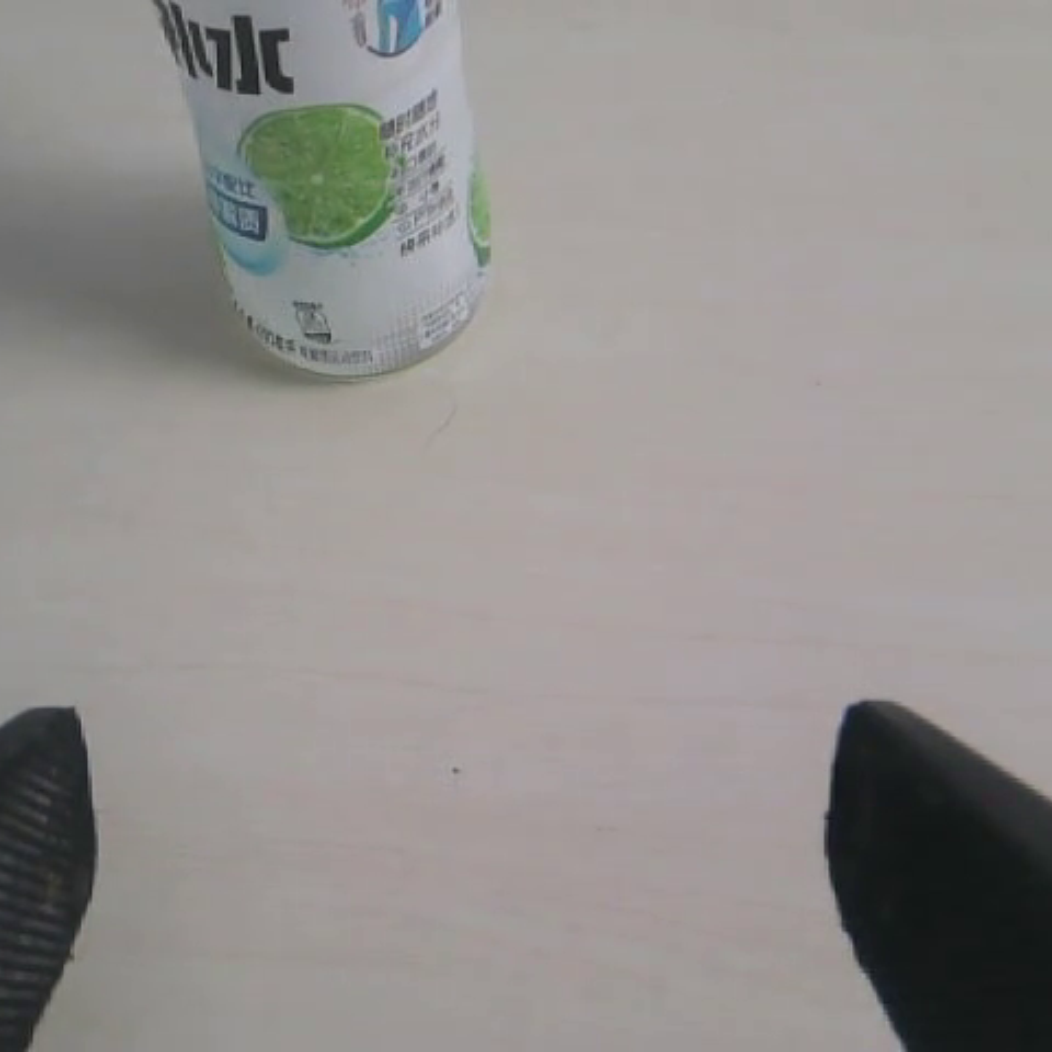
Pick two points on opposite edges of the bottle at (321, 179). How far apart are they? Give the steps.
Physical size ≈ 6.2 cm
Edge pixels: (207, 196), (476, 156)
Apparent size = √((476 − 207)² + (196 − 156)²) = 272 px
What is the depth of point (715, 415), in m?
0.272
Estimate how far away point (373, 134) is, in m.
0.221
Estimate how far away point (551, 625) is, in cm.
24.7
